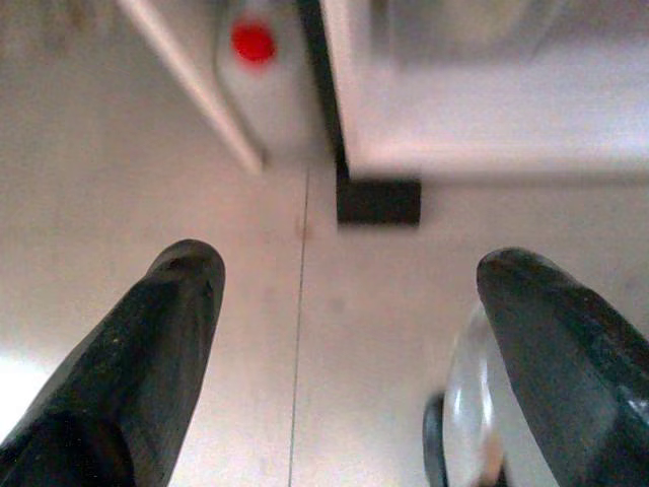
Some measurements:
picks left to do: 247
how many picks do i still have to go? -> you have 247 picks left to do.
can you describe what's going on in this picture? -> it's a blurry view down at a pale surface with a thin dark line running along it. two dark fingers reach in from the lower corners, and there's a shiny whitish object partly behind the right one. near the top there's a pale bottle-like thing with a red cap, next to a white structure and a black block.
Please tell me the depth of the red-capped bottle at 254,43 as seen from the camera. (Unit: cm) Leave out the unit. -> 38.5
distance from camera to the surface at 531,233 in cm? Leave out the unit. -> 54.5
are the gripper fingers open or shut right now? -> open
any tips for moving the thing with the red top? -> grip gently, keep it upright
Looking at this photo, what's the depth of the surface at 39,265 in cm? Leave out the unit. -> 64.0
